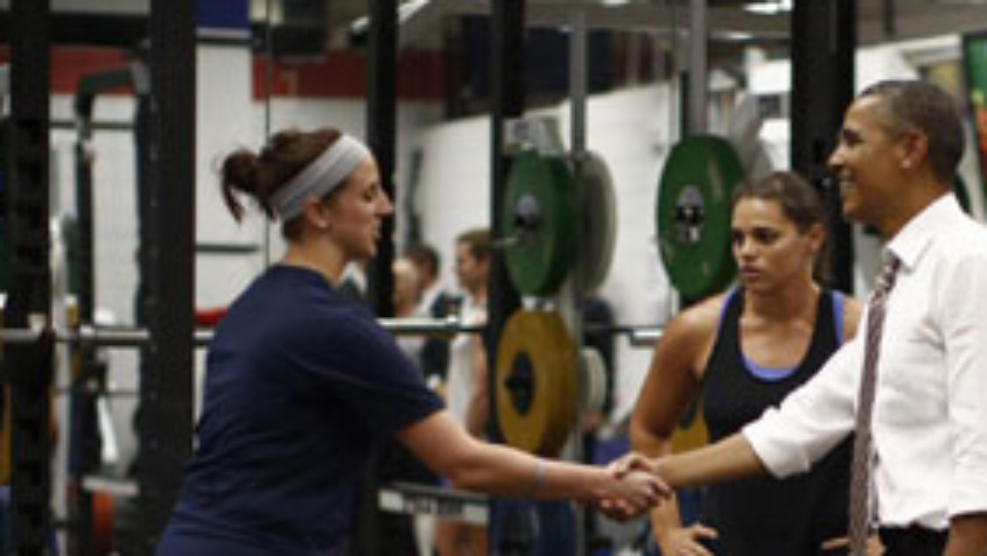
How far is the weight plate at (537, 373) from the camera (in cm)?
1557.0
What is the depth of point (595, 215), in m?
15.641
